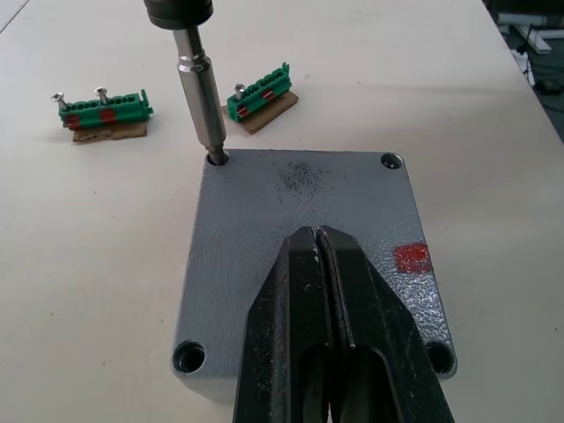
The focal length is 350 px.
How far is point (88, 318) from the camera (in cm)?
14.3
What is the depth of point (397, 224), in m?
0.112
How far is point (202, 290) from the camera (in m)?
0.099
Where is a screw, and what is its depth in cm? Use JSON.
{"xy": [57, 97], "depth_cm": 18.9}
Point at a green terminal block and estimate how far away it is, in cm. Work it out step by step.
Position in the image: (275, 84)
Edges: (228, 113), (288, 75)
Size in the image = √((288 - 228)² + (113 - 75)²) = 71 px
Physical size ≈ 4.4 cm
Depth = focal length × physical size / size in the image = 350 × 4.4 / 71 = 21.7 cm
